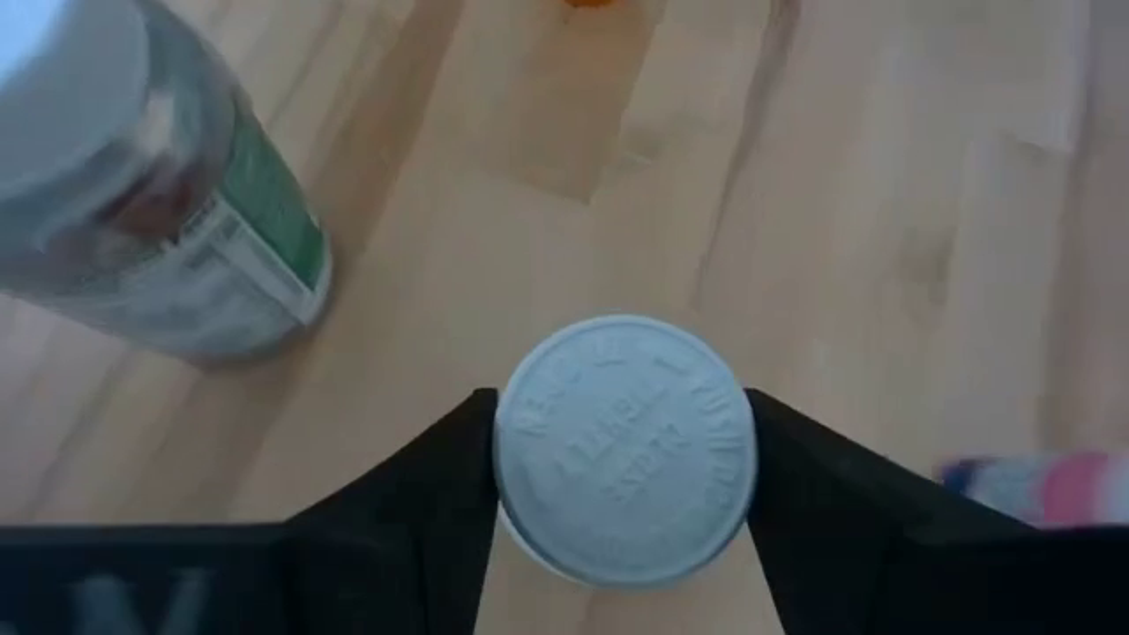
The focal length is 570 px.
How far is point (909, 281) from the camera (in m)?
0.215
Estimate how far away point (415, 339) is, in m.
0.188
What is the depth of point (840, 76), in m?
0.240
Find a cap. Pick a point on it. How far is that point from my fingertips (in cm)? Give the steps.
Where the fingertips would meet: at (621, 421), depth ≈ 11.0 cm
Cap: at (625, 440), depth ≈ 9.2 cm
Forward = object depth - fingertip depth = 9.2 - 11.0 = -1.8 cm
Right of the fingertips ≈ -0.1 cm
Down from the fingertips ≈ 0.0 cm
Total distance = √(forward² + right² + down²) = √((-1.8)² + (-0.1)² + 0.0²) = 1.8 cm
